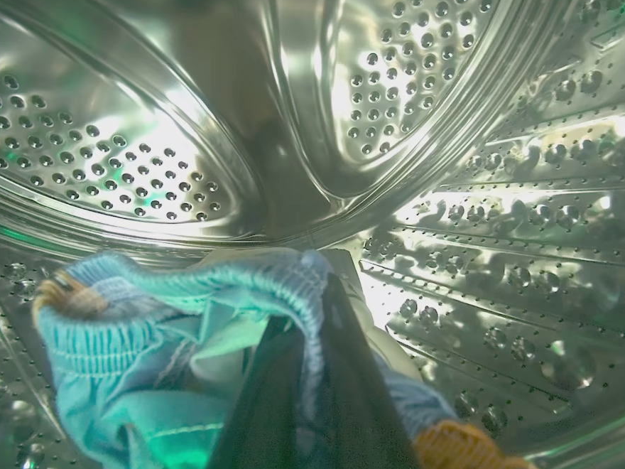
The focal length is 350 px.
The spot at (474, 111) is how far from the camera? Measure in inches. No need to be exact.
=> Close to 10in.
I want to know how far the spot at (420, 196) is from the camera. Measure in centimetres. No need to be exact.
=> Its depth is about 27cm.
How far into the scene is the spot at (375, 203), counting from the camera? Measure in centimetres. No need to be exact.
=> Around 29cm.
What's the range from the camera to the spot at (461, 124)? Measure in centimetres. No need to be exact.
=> I'd estimate 25cm.
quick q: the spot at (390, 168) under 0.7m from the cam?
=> Yep
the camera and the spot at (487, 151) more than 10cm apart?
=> Yep
